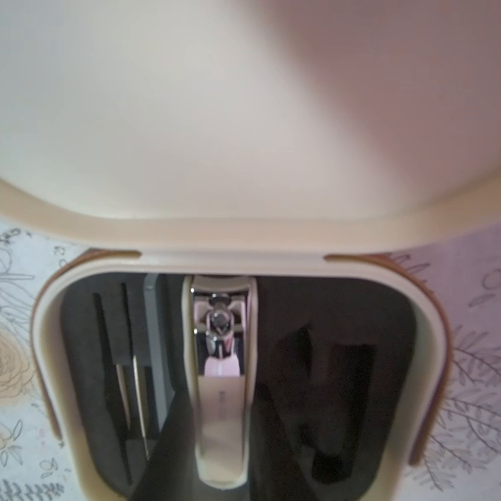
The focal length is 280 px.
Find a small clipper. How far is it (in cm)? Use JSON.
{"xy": [220, 301], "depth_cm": 8.0}
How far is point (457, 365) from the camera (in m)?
0.093
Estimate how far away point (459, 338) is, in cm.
8.9
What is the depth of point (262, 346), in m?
0.091
